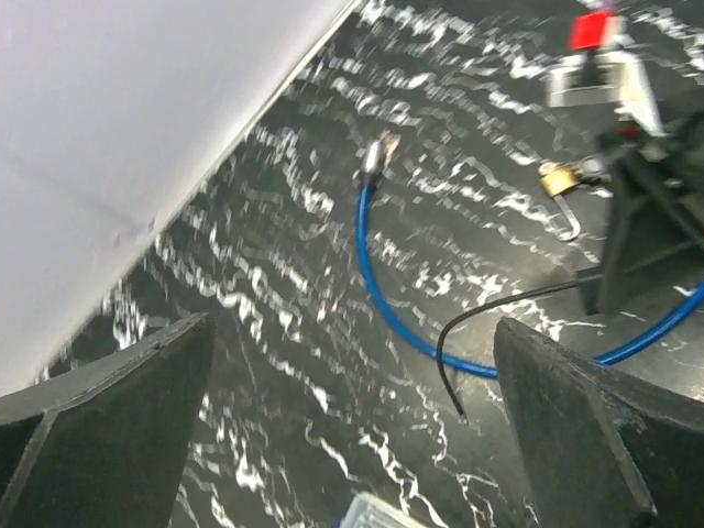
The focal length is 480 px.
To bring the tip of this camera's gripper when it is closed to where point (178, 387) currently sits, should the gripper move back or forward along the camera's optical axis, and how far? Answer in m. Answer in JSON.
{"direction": "back", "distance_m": 0.028}

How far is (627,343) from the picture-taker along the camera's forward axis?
18.37 inches

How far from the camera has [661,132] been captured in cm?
28.0

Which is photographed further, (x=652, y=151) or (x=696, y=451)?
(x=652, y=151)

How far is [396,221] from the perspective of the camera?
1.952ft

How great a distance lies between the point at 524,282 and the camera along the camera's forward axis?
0.522 metres

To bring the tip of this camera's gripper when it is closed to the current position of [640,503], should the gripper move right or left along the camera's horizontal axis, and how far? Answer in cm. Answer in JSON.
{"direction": "right", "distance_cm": 4.4}

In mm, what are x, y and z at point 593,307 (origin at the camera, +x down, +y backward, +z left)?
(32, -346, -178)

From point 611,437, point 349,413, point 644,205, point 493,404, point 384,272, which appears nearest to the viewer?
point 611,437

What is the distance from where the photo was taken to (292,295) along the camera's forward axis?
0.608m

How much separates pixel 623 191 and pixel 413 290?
295 millimetres

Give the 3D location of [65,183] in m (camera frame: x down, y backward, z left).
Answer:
(-0.099, -0.587, 0.353)

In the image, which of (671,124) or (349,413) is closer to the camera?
(671,124)

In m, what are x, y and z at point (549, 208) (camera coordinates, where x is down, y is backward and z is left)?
(-0.063, -0.539, -0.226)

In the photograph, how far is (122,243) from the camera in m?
0.700

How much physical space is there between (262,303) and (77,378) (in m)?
0.529

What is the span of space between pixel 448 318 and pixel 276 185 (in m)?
0.306

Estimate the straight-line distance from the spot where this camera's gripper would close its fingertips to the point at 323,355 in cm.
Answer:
43.1

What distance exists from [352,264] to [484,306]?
0.552ft

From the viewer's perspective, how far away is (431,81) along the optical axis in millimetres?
643

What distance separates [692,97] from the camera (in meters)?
0.287

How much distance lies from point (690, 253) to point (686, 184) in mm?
53

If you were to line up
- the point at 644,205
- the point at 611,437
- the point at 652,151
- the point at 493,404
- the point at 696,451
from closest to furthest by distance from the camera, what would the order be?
1. the point at 696,451
2. the point at 611,437
3. the point at 652,151
4. the point at 644,205
5. the point at 493,404

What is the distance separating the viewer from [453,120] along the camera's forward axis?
61.4cm

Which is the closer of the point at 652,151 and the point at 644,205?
the point at 652,151

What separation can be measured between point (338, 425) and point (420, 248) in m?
0.227

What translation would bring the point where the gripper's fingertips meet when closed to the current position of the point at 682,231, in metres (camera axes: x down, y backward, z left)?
(-0.040, -0.147, -0.210)
